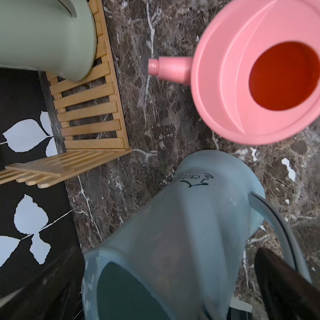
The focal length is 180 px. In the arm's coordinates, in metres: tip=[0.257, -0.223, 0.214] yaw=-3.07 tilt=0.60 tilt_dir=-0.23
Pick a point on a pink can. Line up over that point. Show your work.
Pink can: at (271, 74)
Spot straight below the gripper: (242, 158)
Error right in the image: about 0.028 m
Error up in the image: about 0.089 m
Image right, in the arm's axes = (cos(yaw), sin(yaw)) = (cos(-3.07), sin(-3.07)) = (-0.997, -0.072)
Image up, in the arm's axes = (-sin(yaw), cos(yaw)) = (0.072, -0.997)
Move = error right * image right + error up * image up = 0.028 * (-0.997, -0.072) + 0.089 * (0.072, -0.997) = (-0.022, -0.091) m
New position = tip + move = (0.257, -0.223) + (-0.022, -0.091) = (0.235, -0.314) m
Distance to move = sqrt((-0.022)^2 + (-0.091)^2) = 0.094 m
Lined up to begin with (within 0.02 m)? 0.094 >= 0.02, so no
